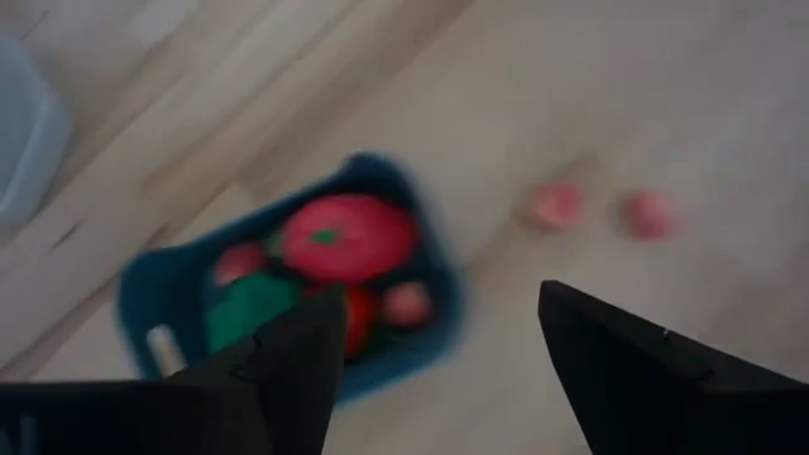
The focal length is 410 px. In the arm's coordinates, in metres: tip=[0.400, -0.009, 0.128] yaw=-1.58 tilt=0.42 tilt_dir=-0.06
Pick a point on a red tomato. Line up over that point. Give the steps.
Red tomato: pixel (346, 235)
Going straight down, the gripper lands at: (423, 281)
Gap right in the image ≈ -0.037 m
Gap up in the image ≈ 0.023 m
Image right, in the arm's axes = (cos(yaw), sin(yaw)) = (cos(-1.58), sin(-1.58)) = (-0.009, -1.000)
Image up, in the arm's axes = (-sin(yaw), cos(yaw)) = (1.000, -0.009)
Move = gap right · image right + gap up · image up = -0.037 · (-0.009, -1.000) + 0.023 · (1.000, -0.009) = (0.023, 0.037) m
New position = tip + move = (0.400, -0.009) + (0.023, 0.037) = (0.423, 0.028) m
Distance to move = √(0.023² + 0.037²) = 0.044 m
Already lined up (within 0.02 m)? 0.044 ≥ 0.02, so no
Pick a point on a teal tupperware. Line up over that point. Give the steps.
Teal tupperware: pixel (152, 305)
Going straight down, the gripper lands at: (423, 281)
Gap right in the image ≈ -0.137 m
Gap up in the image ≈ -0.010 m
Image right, in the arm's axes = (cos(yaw), sin(yaw)) = (cos(-1.58), sin(-1.58)) = (-0.009, -1.000)
Image up, in the arm's axes = (-sin(yaw), cos(yaw)) = (1.000, -0.009)
Move = gap right · image right + gap up · image up = -0.137 · (-0.009, -1.000) + (-0.010) · (1.000, -0.009) = (-0.009, 0.137) m
New position = tip + move = (0.400, -0.009) + (-0.009, 0.137) = (0.391, 0.128) m
Distance to move = √((-0.009)² + 0.137²) = 0.137 m
Already lined up (within 0.02 m)? 0.137 ≥ 0.02, so no
